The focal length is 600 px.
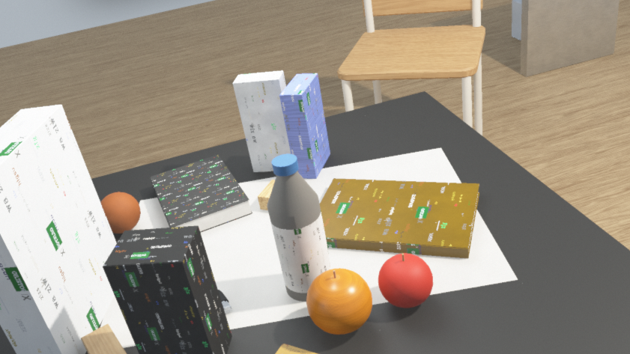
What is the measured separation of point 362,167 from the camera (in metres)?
1.047

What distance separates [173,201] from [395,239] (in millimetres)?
381

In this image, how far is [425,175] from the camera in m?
0.993

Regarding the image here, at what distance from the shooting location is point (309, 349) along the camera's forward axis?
0.703 m

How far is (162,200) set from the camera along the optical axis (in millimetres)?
997

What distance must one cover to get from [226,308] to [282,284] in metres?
0.084

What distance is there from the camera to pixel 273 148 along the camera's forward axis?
1.057 metres

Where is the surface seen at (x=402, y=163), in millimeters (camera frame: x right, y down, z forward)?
(150, -23, 1037)

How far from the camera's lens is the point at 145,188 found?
1102 mm

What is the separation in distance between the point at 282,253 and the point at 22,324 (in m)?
0.307

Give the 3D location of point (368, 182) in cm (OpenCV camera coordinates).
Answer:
(8.5, 0.8, 96.9)

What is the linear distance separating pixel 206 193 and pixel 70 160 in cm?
27.1

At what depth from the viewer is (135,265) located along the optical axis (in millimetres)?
612

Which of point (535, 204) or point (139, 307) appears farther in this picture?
point (535, 204)

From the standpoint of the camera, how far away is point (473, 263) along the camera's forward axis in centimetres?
78.9

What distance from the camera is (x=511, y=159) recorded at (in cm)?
99.4

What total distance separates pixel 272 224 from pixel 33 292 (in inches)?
10.86

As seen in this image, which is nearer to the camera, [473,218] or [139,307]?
[139,307]

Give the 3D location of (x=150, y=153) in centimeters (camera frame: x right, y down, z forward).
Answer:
(-73.8, -10.4, 269.9)

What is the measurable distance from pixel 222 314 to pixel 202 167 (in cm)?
42.1
